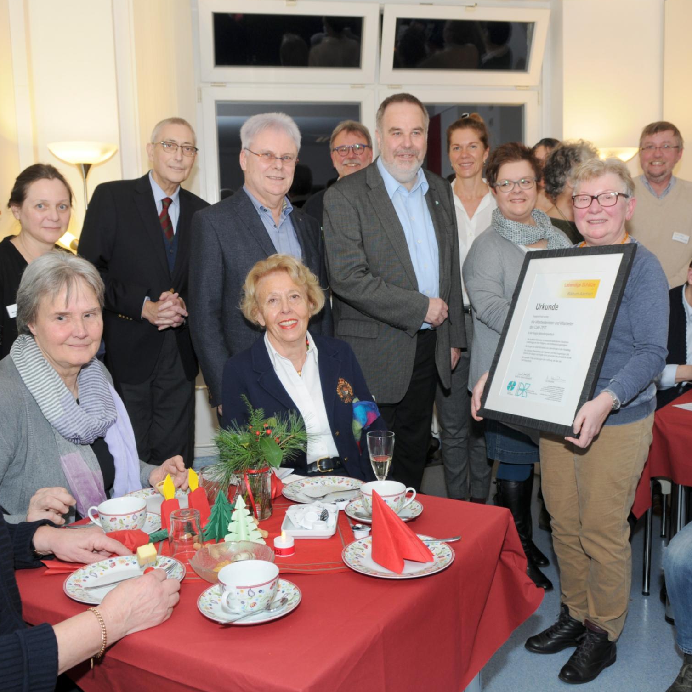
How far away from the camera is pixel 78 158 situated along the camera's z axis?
173 inches

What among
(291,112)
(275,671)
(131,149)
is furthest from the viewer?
(291,112)

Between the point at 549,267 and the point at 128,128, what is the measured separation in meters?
3.39

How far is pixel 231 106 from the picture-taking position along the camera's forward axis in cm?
593

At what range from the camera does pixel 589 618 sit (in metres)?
2.54

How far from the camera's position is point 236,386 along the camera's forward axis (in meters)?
2.41

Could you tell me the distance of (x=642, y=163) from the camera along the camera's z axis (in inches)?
193

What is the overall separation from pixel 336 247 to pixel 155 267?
934mm

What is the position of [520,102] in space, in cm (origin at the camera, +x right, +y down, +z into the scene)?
(156, -217, 639)

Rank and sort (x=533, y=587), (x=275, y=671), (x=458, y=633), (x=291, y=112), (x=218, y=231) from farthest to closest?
1. (x=291, y=112)
2. (x=218, y=231)
3. (x=533, y=587)
4. (x=458, y=633)
5. (x=275, y=671)

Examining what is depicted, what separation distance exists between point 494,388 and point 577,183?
0.73 m

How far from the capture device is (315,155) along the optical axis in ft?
20.0

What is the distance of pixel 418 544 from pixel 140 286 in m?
2.35

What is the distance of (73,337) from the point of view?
2097 millimetres

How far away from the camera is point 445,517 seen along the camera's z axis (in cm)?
174

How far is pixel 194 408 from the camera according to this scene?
3.83 meters

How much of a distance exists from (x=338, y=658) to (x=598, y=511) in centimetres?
151

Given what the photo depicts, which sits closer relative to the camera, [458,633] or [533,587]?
[458,633]

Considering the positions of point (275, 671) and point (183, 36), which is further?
point (183, 36)

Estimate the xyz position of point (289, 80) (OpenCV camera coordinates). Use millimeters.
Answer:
(-468, -2195, 5923)

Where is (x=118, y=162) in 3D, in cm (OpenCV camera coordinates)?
(-150, -121, 475)

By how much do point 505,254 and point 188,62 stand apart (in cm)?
356
